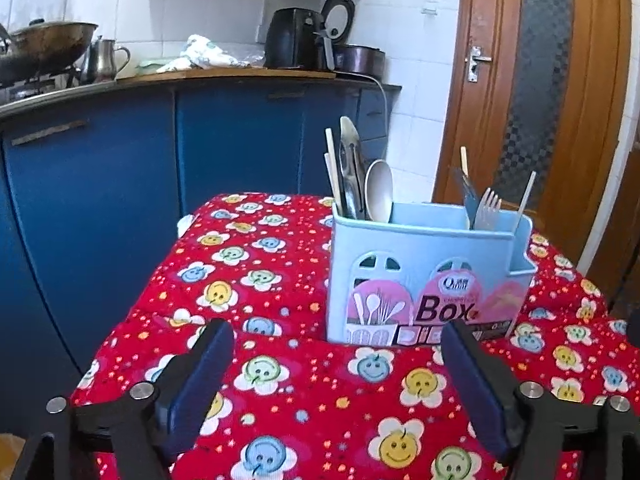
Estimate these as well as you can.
**Question:** Would you mind estimating how wide the light-blue utensil box is? Use millimetres. Roughly is fine.
**Answer:** 127mm

**Question:** Tell me how far it is between the wooden door at pixel x=541, y=77 and the light-blue utensil box at pixel x=428, y=275. Use millimetres. Roughly is fine.
**Answer:** 1478mm

**Question:** Which is closest to the camera between the light-blue utensil box and the wooden door?
**Answer:** the light-blue utensil box

**Question:** Range to the red smiley-flower tablecloth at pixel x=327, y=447? Use millimetres. Roughly is fine.
**Answer:** 182mm

